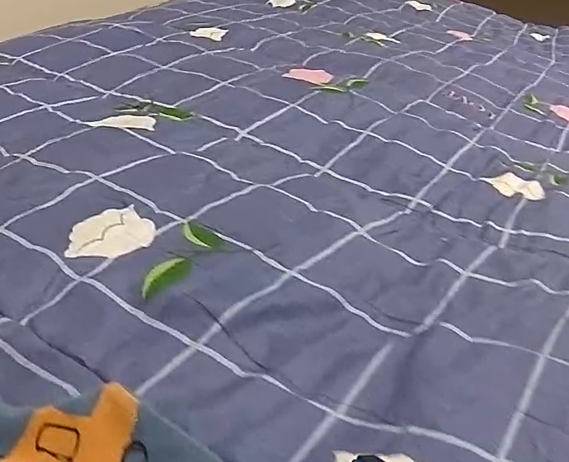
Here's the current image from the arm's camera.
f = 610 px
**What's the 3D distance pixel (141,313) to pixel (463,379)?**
Estimated: 14.3 cm.

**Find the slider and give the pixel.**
I can't tell, because I don't see any slider.

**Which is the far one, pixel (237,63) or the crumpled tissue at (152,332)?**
I can't tell, because I don't see any crumpled tissue.

